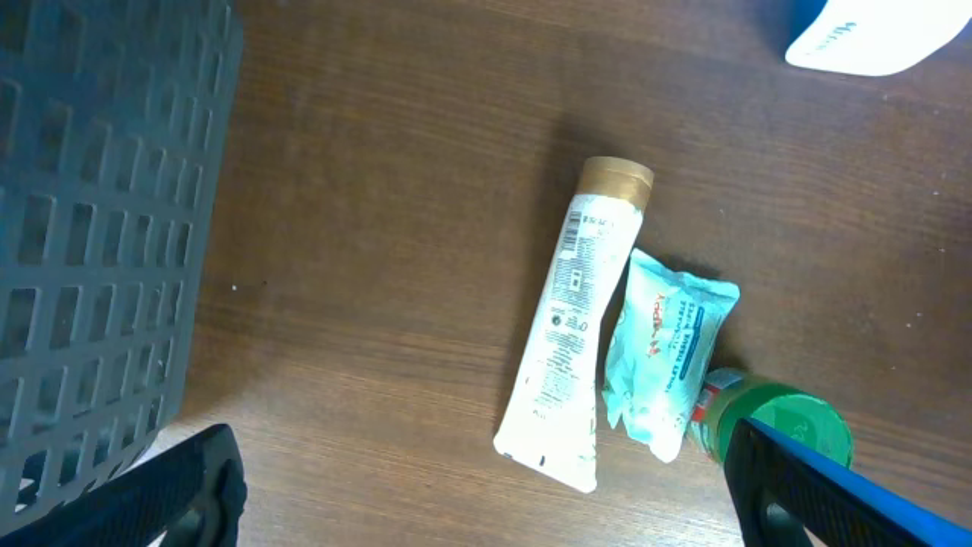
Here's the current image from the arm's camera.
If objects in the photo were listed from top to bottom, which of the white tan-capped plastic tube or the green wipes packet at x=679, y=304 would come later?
the white tan-capped plastic tube
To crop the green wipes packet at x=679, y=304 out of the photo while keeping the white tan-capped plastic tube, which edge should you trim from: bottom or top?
top
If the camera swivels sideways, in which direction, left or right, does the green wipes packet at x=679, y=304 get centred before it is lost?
right
